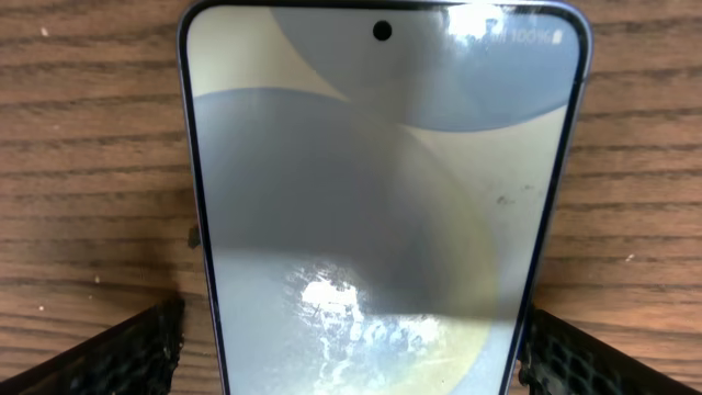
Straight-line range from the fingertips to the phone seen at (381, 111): 5.8 cm.
